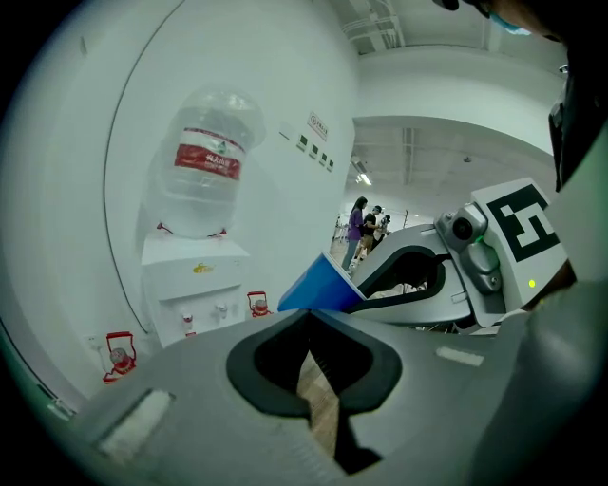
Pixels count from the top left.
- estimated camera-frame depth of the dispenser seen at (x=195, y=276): 30 cm
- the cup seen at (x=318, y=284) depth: 12 cm
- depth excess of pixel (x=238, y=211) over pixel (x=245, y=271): 21 cm
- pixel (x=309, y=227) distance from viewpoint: 115 cm
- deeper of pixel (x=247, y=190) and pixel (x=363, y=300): pixel (x=247, y=190)
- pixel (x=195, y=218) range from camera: 32 cm
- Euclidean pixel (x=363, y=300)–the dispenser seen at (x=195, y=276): 38 cm
